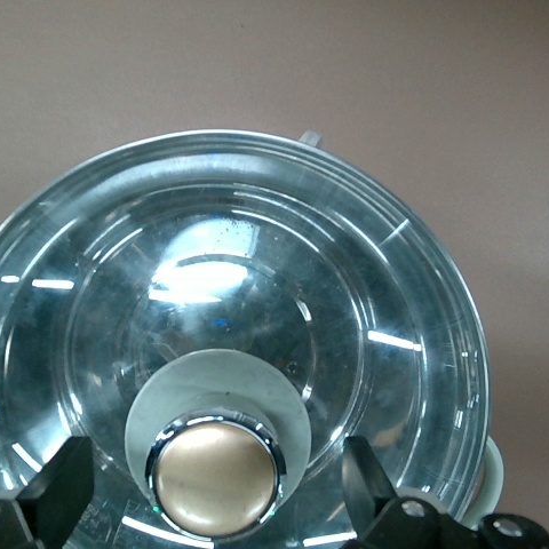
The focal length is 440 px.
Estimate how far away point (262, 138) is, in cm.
20.0
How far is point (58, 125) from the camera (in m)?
0.31
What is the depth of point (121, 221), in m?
0.21
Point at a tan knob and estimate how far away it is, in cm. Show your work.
Location: (215, 475)
Endpoints: (173, 520), (258, 435)
Size in pixels = sqrt((258 - 173)^2 + (520 - 435)^2) = 120 px
Real size ≈ 3.8 cm
Depth = focal length * real size / size in pixels = 440 * 3.8 / 120 = 13.9 cm
